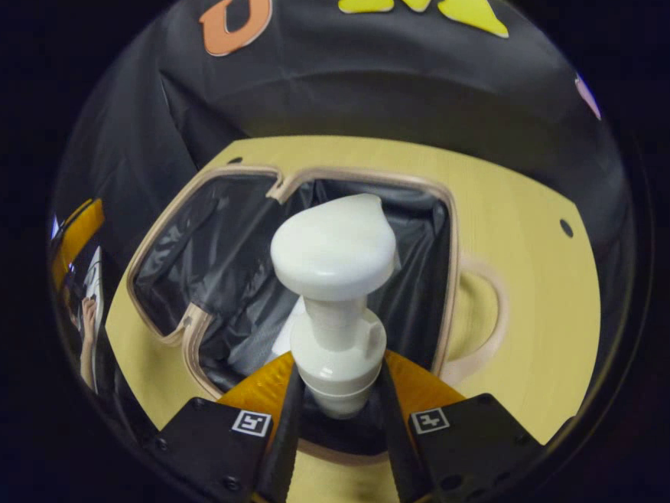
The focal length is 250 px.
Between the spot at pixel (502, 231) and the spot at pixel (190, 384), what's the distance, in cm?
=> 53.5 centimetres
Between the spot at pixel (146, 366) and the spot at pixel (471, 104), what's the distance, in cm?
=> 85.4 centimetres
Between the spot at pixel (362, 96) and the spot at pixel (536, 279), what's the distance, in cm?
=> 54.0 centimetres
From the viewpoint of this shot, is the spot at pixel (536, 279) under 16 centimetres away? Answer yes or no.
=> no
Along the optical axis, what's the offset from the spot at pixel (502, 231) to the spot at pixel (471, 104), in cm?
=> 7.4 centimetres
